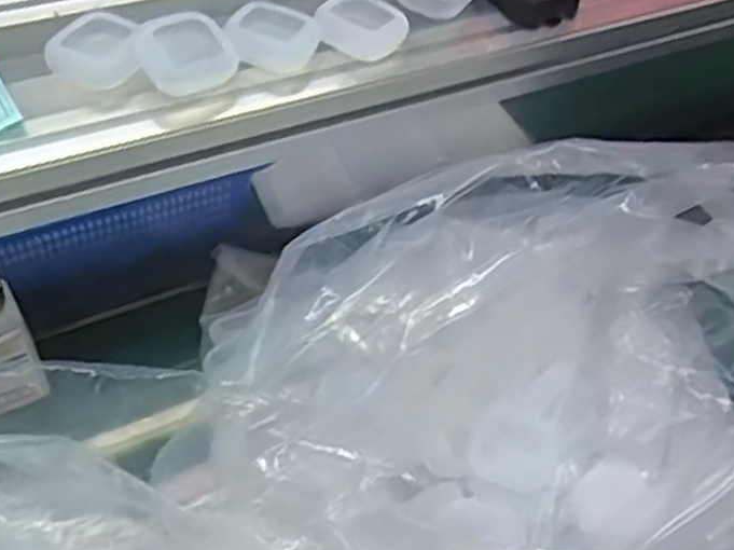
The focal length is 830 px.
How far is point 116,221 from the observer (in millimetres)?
758

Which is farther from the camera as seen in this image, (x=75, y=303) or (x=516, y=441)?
(x=75, y=303)

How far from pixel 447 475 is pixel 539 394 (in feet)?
0.260

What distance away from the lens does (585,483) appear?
0.528 meters

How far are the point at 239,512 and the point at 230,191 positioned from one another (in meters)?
0.415

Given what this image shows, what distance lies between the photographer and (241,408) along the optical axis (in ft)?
1.259

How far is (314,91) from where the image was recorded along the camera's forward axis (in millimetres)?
523

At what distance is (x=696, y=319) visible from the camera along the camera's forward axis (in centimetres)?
64.9

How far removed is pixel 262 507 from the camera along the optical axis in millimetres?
396

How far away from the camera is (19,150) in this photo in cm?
44.6

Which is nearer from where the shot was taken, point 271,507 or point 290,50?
point 271,507

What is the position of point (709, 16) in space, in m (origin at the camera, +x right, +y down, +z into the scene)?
(0.287, -0.216, 0.713)

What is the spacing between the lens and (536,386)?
1.753 feet

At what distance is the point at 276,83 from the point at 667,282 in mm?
292

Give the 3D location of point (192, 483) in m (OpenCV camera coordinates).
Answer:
(-0.085, 0.101, 0.393)

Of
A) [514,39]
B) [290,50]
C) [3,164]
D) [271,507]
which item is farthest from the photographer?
[514,39]

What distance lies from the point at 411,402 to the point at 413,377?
1.6 cm

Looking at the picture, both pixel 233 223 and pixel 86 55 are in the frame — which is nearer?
pixel 86 55

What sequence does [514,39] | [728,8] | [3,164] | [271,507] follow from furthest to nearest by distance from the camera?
1. [728,8]
2. [514,39]
3. [3,164]
4. [271,507]

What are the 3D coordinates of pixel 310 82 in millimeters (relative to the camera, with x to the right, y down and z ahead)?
(-35, -119, 519)

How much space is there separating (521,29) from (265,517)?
358 millimetres

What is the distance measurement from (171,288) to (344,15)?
0.365m

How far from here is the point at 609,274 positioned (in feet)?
1.998
